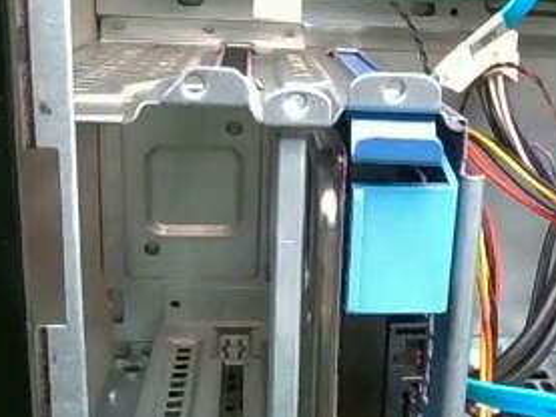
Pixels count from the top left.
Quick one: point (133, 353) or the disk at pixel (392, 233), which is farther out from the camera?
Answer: Point (133, 353)
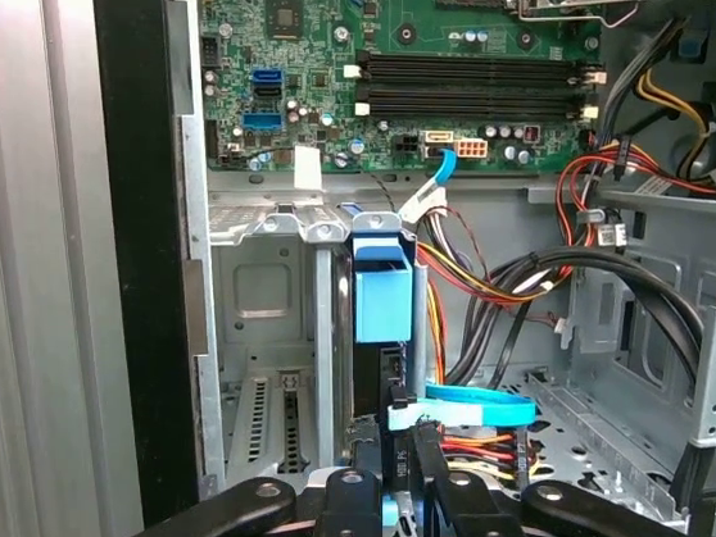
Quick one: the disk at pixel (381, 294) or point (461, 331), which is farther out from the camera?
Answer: Point (461, 331)
